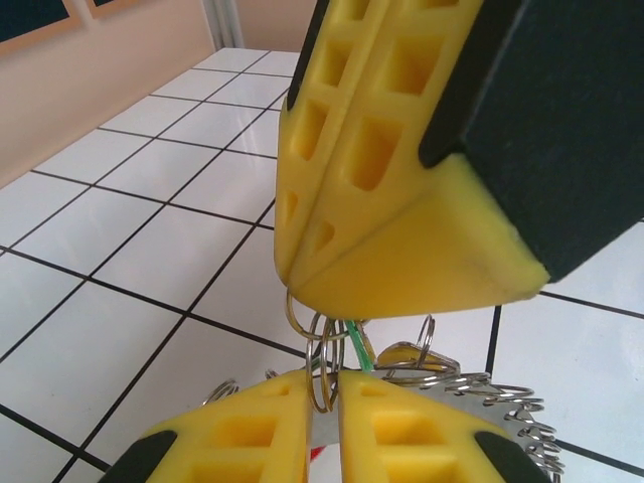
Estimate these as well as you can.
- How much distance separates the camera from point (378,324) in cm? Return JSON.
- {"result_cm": 26.3}
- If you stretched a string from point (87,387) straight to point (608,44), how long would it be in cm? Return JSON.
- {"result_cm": 29.4}
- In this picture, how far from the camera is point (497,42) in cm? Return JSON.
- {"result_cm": 4.1}
